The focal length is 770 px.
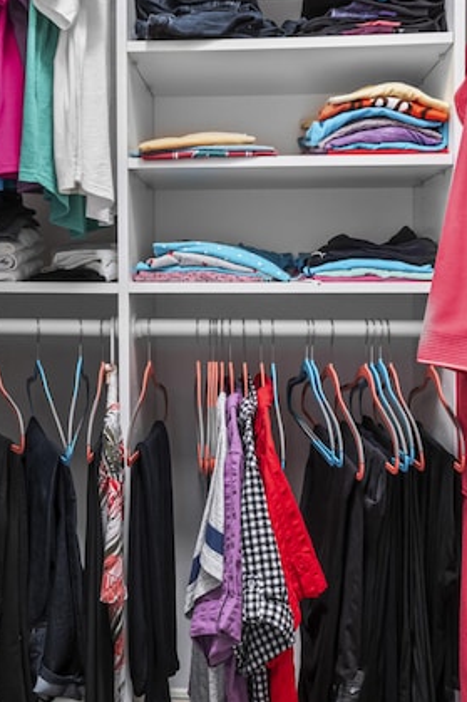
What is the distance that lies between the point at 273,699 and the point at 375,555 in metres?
0.34

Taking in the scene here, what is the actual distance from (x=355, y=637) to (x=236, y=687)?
10.6 inches

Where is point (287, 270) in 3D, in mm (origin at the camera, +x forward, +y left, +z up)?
(1808, -125, 192)

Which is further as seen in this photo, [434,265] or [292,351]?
[292,351]

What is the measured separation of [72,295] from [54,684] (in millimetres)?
927

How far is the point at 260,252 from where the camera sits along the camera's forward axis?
1.81m

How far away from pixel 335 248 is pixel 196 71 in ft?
1.77

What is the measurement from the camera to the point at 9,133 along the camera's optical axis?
158 centimetres

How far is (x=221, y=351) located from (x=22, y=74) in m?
0.85

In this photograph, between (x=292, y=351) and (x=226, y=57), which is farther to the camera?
(x=292, y=351)

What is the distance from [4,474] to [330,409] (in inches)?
28.2

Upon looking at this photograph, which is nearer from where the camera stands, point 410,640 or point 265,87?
point 410,640

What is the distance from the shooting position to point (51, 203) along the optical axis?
5.75ft

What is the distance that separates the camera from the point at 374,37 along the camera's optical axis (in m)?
1.60

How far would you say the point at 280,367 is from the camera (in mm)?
2091

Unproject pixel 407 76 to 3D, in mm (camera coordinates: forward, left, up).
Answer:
(1872, -427, 676)

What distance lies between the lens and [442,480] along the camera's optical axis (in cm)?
163

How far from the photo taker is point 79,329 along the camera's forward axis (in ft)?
5.67

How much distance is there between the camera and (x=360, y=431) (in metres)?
1.74

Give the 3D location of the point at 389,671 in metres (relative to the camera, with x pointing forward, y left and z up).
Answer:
(1.62, -0.31, -0.64)

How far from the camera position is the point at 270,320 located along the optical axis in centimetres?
175
